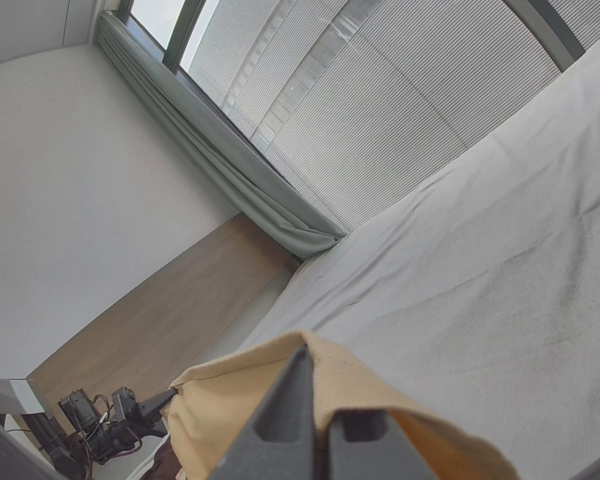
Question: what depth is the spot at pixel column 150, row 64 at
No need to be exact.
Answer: Depth: 47 inches.

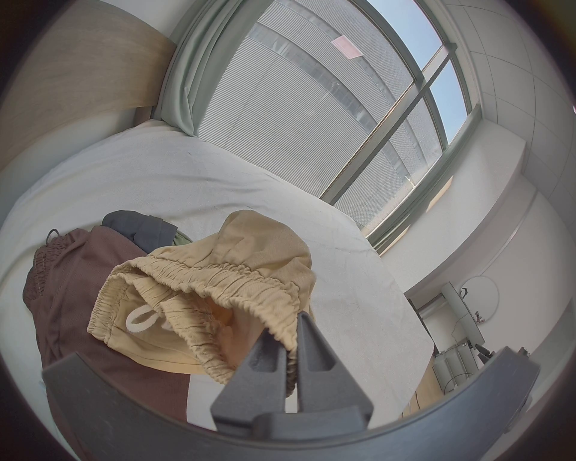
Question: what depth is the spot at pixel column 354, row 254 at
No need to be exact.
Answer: Depth: 36 inches.

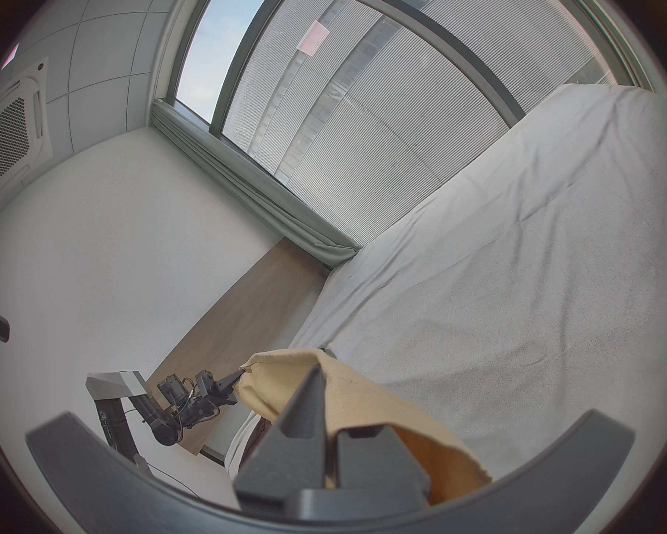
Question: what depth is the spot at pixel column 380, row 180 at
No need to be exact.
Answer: Depth: 45 inches.

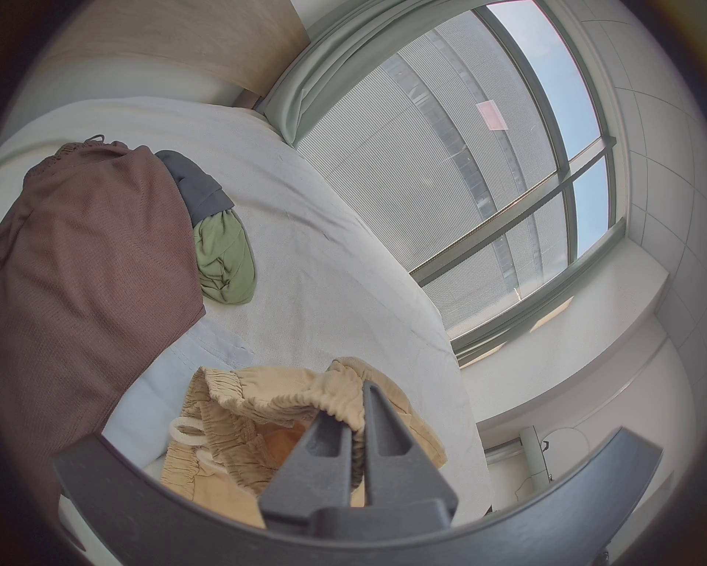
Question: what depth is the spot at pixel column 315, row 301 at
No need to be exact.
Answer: Depth: 15 inches.

